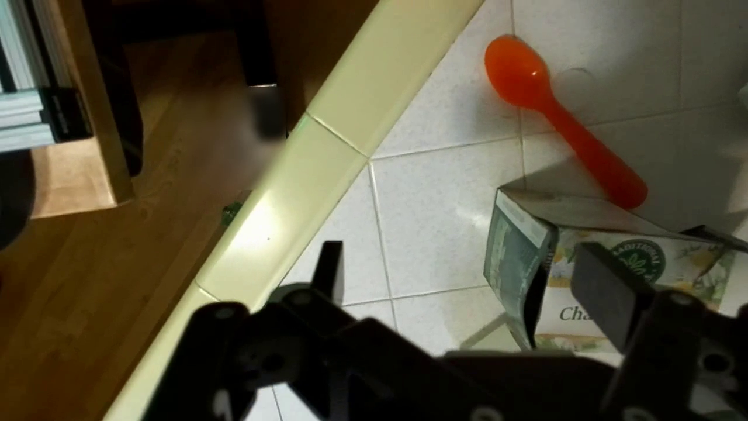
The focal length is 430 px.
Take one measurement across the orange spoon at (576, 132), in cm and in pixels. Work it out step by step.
Physical size: about 15.8 cm
Edges: (488, 45), (644, 200)
Apparent size = sqrt((644 - 488)^2 + (200 - 45)^2) = 220 px
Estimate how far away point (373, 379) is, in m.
0.082
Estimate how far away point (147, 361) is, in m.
0.347
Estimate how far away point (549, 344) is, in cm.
22.0
